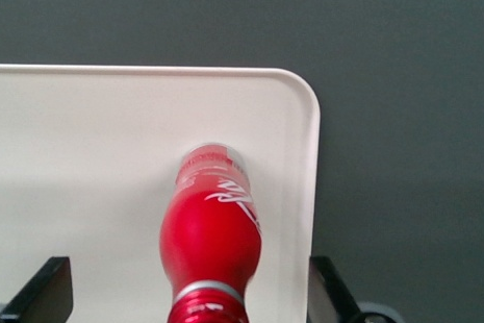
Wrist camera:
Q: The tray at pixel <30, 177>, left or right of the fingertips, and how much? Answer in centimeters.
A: 12.9 cm to the left, approximately.
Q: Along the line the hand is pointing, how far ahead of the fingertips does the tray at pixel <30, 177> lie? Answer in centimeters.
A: That'd be 15.1 cm.
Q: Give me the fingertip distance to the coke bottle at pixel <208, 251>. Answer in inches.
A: Estimated at 0.4 in.
